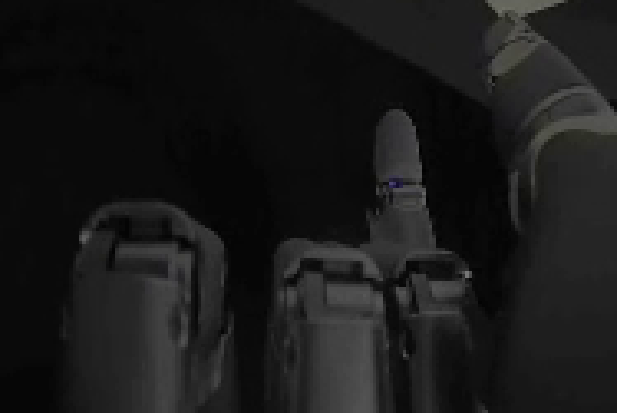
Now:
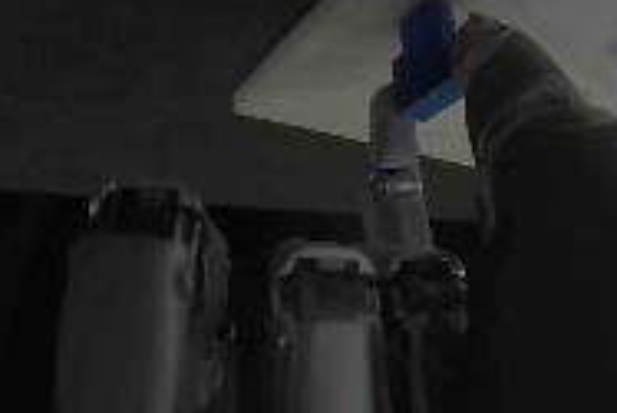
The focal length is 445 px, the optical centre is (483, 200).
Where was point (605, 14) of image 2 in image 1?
out of view
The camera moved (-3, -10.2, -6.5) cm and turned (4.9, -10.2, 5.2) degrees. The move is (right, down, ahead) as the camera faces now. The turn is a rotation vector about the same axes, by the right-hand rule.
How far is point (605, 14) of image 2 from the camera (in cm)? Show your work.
Same point in image 1: out of view, so can't triangulate
Depth: about 13.5 cm
